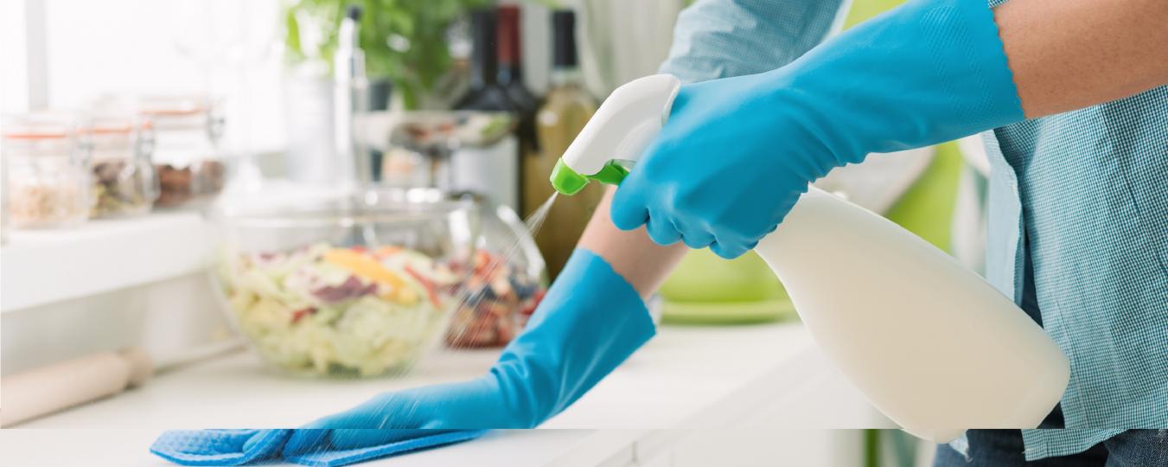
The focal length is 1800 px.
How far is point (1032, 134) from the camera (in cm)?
115.6
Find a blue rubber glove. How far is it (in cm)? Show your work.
Pixel: (520, 371)
Endpoints: (285, 452), (642, 305)
Size in pixels = sqrt((642 - 285)**2 + (452 - 305)**2) = 386 px
Physical size ~ 26.6 cm
Distance = focal length * physical size / size in pixels = 1800 * 26.6 / 386 = 124.0 cm
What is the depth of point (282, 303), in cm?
140.3
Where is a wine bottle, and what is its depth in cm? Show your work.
Pixel: (554, 145)
Endpoints: (554, 276), (565, 12)
Size in pixels = sqrt((565 - 554)**2 + (276 - 12)**2) = 264 px
Physical size ~ 25.5 cm
Distance = focal length * physical size / size in pixels = 1800 * 25.5 / 264 = 173.9 cm
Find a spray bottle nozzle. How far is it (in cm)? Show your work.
Pixel: (615, 134)
Endpoints: (559, 192), (673, 76)
Size in pixels = sqrt((673 - 559)**2 + (192 - 76)**2) = 163 px
Physical size ~ 9.2 cm
Distance = focal length * physical size / size in pixels = 1800 * 9.2 / 163 = 101.6 cm
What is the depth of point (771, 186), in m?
1.035
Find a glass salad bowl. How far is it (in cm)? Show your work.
Pixel: (345, 278)
Endpoints: (223, 294), (471, 257)
Size in pixels = sqrt((471 - 223)**2 + (294 - 257)**2) = 251 px
Physical size ~ 19.7 cm
Distance = focal length * physical size / size in pixels = 1800 * 19.7 / 251 = 141.3 cm
